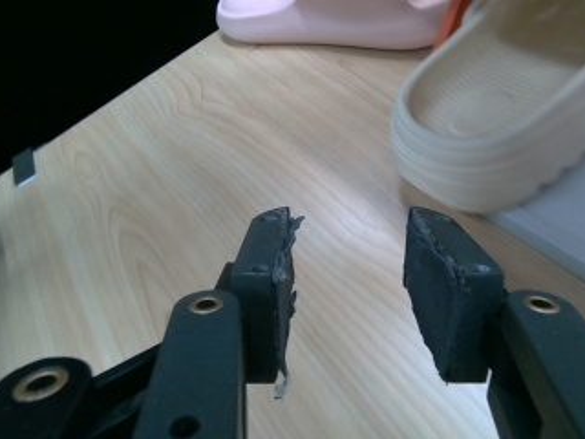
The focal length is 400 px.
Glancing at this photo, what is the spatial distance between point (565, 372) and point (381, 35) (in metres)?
0.31

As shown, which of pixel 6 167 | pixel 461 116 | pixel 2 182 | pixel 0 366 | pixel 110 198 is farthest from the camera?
pixel 6 167

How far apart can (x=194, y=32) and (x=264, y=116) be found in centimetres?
20.2

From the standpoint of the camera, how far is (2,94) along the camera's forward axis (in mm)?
400

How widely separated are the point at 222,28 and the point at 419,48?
0.20 m

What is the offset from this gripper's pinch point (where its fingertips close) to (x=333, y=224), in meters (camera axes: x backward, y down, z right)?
(-0.137, -0.004, 0.010)

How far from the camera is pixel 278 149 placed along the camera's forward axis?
0.30m

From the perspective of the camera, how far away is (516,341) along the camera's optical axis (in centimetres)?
6.4

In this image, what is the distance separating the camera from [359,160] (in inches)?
10.67

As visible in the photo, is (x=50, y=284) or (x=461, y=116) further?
(x=50, y=284)

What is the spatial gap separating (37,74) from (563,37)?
17.75 inches

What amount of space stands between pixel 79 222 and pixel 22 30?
0.21 meters

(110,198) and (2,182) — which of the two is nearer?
(110,198)

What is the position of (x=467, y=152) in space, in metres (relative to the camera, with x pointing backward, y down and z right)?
(-0.174, -0.030, 0.079)

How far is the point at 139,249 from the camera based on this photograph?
286 millimetres

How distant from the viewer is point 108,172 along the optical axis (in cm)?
34.8

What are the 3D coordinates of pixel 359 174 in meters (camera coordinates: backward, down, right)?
(-0.264, -0.030, 0.045)

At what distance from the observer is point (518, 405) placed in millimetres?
64

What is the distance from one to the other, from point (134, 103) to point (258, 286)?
1.238ft

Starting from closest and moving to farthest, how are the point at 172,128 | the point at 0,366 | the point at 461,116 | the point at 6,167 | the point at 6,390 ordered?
the point at 6,390, the point at 461,116, the point at 0,366, the point at 172,128, the point at 6,167

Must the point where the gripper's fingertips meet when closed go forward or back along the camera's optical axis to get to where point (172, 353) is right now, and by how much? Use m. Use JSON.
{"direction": "back", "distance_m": 0.051}

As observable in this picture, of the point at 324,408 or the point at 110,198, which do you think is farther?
the point at 110,198

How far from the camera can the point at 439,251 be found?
83mm

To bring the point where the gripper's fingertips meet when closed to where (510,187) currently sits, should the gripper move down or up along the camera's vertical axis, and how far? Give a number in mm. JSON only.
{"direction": "up", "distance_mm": 22}

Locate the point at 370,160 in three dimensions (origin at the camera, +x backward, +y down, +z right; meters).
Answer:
(-0.268, -0.040, 0.053)

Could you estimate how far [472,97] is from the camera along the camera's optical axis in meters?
0.21

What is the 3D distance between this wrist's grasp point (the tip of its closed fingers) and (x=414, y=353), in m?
0.11
